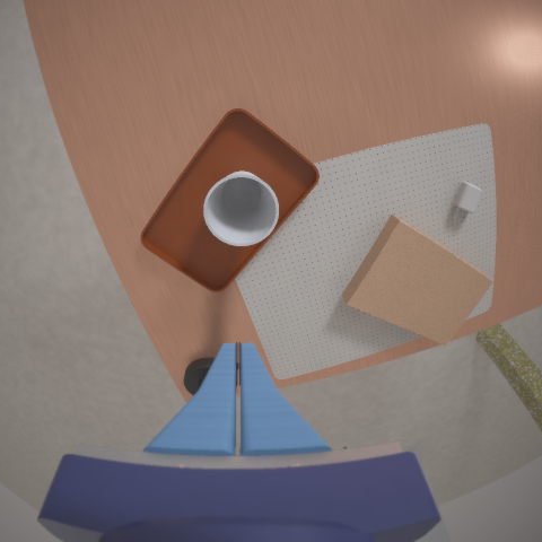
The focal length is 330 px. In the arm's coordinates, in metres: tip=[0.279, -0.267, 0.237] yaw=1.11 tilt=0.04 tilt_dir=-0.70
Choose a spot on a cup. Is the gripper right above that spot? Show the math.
Cup: pixel (241, 209)
Spot straight below the gripper: (242, 199)
Gap right in the image ≈ -0.001 m
Gap up in the image ≈ -0.013 m
Image right, in the arm's axes = (cos(yaw), sin(yaw)) = (cos(1.11), sin(1.11)) = (0.445, 0.896)
Image up, in the arm's axes = (-sin(yaw), cos(yaw)) = (-0.896, 0.445)
Move = gap right × image right + gap up × image up = -0.001 × (0.445, 0.896) + (-0.013) × (-0.896, 0.445) = (0.011, -0.007) m
New position = tip + move = (0.279, -0.267) + (0.011, -0.007) = (0.290, -0.274) m
Distance to move = √(0.011² + (-0.007)²) = 0.013 m
Lined up (within 0.02 m)? 0.013 < 0.02, so yes
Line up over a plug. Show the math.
Plug: pixel (466, 199)
Spot straight below the gripper: (242, 199)
Gap right in the image ≈ 0.310 m
Gap up in the image ≈ 0.016 m
Image right, in the arm's axes = (cos(yaw), sin(yaw)) = (cos(1.11), sin(1.11)) = (0.445, 0.896)
Image up, in the arm's axes = (-sin(yaw), cos(yaw)) = (-0.896, 0.445)
Move = gap right × image right + gap up × image up = 0.310 × (0.445, 0.896) + 0.016 × (-0.896, 0.445) = (0.124, 0.285) m
New position = tip + move = (0.279, -0.267) + (0.124, 0.285) = (0.403, 0.018) m
Distance to move = √(0.124² + 0.285²) = 0.311 m
Lined up before moving (within 0.02 m)? 0.311 ≥ 0.02, so no
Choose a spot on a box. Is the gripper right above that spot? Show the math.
Box: pixel (416, 283)
Spot straight below the gripper: (242, 199)
Gap right in the image ≈ 0.247 m
Gap up in the image ≈ -0.111 m
Image right, in the arm's axes = (cos(yaw), sin(yaw)) = (cos(1.11), sin(1.11)) = (0.445, 0.896)
Image up, in the arm's axes = (-sin(yaw), cos(yaw)) = (-0.896, 0.445)
Move = gap right × image right + gap up × image up = 0.247 × (0.445, 0.896) + (-0.111) × (-0.896, 0.445) = (0.209, 0.172) m
New position = tip + move = (0.279, -0.267) + (0.209, 0.172) = (0.488, -0.095) m
Distance to move = √(0.209² + 0.172²) = 0.271 m
Lined up (within 0.02 m)? 0.271 ≥ 0.02, so no
